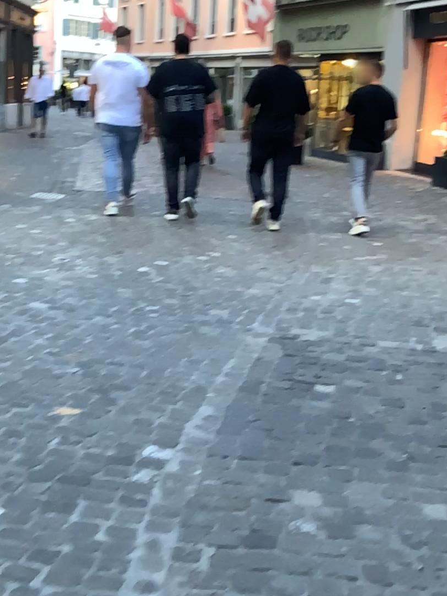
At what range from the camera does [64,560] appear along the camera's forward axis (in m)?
2.38

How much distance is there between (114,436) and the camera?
3.25 meters

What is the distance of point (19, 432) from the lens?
321 centimetres

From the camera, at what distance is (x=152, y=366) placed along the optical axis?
13.5 ft

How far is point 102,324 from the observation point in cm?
471

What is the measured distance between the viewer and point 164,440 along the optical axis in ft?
10.7

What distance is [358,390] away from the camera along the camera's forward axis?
3896 mm

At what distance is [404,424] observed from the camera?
3522 mm

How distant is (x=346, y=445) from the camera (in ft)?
10.8
